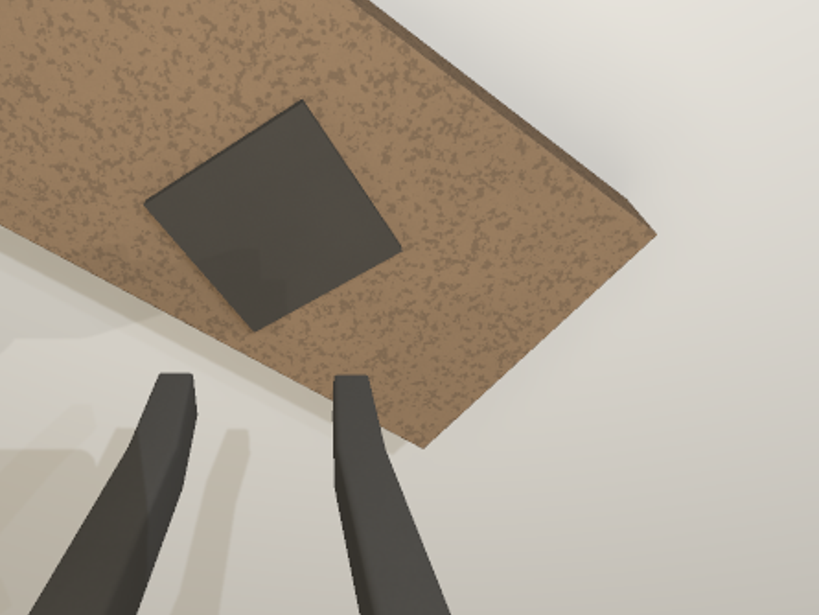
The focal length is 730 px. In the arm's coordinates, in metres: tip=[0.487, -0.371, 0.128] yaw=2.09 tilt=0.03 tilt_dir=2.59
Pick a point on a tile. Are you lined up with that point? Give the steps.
Tile: at (275, 218)
Spot straight below the gripper: (272, 243)
Error right in the picture ≈ 0.001 m
Error up in the picture ≈ 0.008 m
Picture right, in the arm's axes = (cos(yaw), sin(yaw)) = (cos(2.09), sin(2.09)) = (-0.496, 0.868)
Picture up, in the arm's axes = (-sin(yaw), cos(yaw)) = (-0.868, -0.496)
Move = error right * picture right + error up * picture up = 0.001 * (-0.496, 0.868) + 0.008 * (-0.868, -0.496) = (-0.007, -0.003) m
New position = tip + move = (0.487, -0.371) + (-0.007, -0.003) = (0.480, -0.374) m
Length of the move = sqrt((-0.007)^2 + (-0.003)^2) = 0.008 m
Lined up (within 0.02 m)? 0.008 < 0.02, so yes
